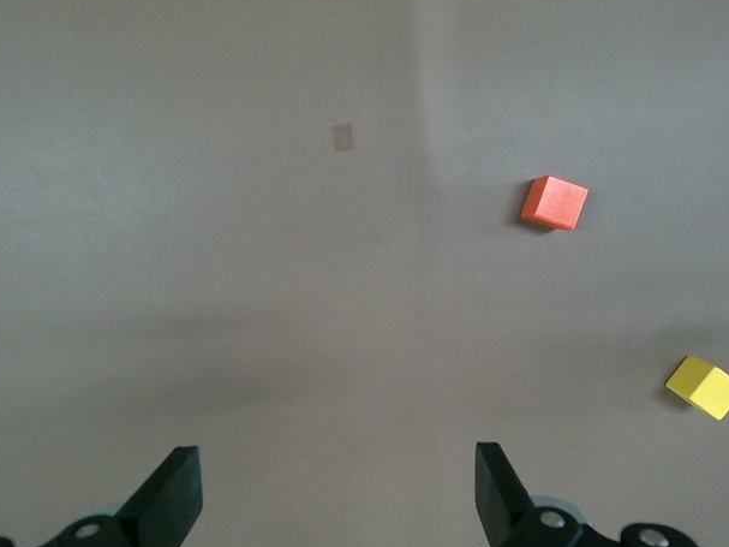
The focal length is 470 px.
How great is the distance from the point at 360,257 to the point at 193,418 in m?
0.297

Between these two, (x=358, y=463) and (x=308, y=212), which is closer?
(x=308, y=212)

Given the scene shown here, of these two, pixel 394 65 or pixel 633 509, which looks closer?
pixel 394 65

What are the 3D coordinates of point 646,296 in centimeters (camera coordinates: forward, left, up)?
(57.3, -35.3, -2.9)

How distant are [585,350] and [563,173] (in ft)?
0.729

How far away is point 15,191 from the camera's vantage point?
0.560 meters

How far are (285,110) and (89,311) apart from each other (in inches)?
13.65

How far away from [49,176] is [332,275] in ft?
1.175

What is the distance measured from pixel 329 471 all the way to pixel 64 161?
503mm

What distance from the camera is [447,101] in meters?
0.546

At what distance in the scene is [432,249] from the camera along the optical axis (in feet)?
1.860

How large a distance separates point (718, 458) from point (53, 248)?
88.9cm

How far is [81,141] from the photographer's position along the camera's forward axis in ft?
1.813

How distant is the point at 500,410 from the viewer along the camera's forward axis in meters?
0.592

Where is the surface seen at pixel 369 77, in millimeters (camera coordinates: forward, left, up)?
(543, -6, 228)

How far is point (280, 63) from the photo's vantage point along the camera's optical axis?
0.541 meters

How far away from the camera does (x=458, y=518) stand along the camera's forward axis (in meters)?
0.610

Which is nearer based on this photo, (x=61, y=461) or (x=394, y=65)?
(x=394, y=65)

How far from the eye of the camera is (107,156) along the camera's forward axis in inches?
21.85

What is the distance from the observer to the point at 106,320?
1.900ft

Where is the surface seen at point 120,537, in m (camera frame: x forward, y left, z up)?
(0.102, 0.054, -0.058)
